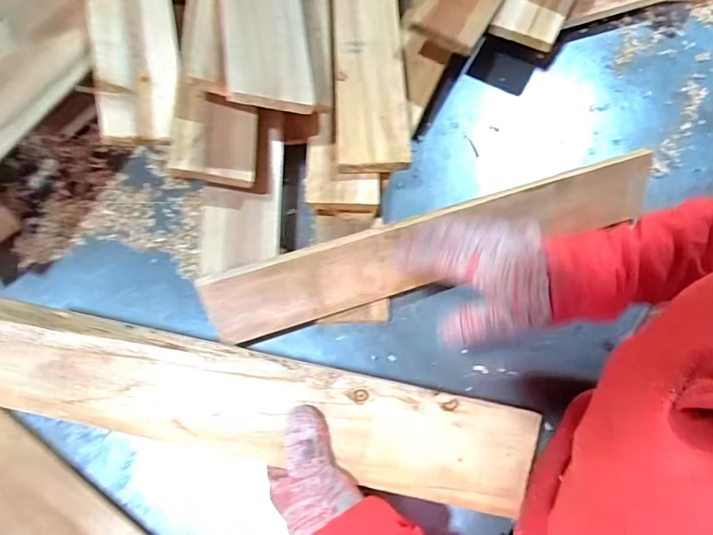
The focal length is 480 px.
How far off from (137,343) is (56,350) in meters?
0.06

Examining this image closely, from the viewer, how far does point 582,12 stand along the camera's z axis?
0.63 m

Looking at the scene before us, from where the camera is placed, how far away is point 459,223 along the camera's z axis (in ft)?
1.33

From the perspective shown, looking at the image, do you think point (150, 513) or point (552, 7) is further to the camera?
point (552, 7)

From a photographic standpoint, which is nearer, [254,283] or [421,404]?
[421,404]

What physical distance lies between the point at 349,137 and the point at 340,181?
5.0cm

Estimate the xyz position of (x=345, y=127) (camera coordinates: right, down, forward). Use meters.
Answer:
(-0.013, -0.154, 0.525)

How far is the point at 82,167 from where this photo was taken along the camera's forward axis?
58.1 centimetres

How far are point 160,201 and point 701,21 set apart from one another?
771 millimetres

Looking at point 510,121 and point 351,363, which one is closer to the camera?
point 351,363

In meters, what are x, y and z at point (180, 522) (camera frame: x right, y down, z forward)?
(-0.172, 0.249, 0.466)

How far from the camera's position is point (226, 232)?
48.3 centimetres

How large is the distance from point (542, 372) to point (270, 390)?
303mm

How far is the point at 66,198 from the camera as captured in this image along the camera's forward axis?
0.57 m

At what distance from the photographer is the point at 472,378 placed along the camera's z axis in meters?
0.51

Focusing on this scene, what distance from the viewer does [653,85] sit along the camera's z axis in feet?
2.06

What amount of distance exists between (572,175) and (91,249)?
1.771 feet

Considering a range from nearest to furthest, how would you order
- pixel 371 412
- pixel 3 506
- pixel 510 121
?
pixel 371 412, pixel 3 506, pixel 510 121

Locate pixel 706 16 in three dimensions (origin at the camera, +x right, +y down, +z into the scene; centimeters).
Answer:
(49.3, -35.3, 67.1)

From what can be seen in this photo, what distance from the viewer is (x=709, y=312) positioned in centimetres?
21.5

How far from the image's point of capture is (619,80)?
2.064 feet

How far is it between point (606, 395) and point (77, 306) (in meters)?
0.51

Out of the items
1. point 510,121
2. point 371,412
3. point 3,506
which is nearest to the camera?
point 371,412
